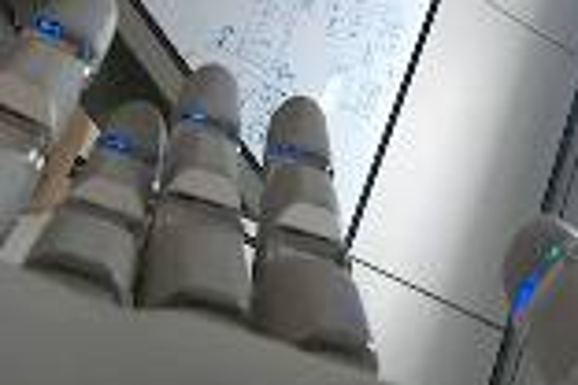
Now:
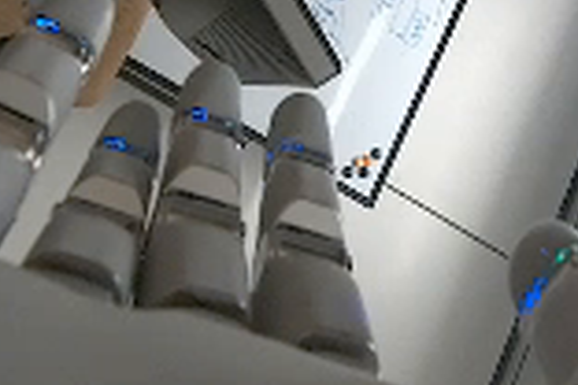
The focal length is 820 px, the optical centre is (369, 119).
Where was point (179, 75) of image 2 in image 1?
hidden
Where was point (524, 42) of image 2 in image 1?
[476, 100]
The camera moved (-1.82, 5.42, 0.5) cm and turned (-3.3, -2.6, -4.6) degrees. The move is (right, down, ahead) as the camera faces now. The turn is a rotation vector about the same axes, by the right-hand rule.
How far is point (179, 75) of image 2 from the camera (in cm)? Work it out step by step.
Match in image 1: hidden, so can't triangulate
Estimated depth: about 200.0 cm
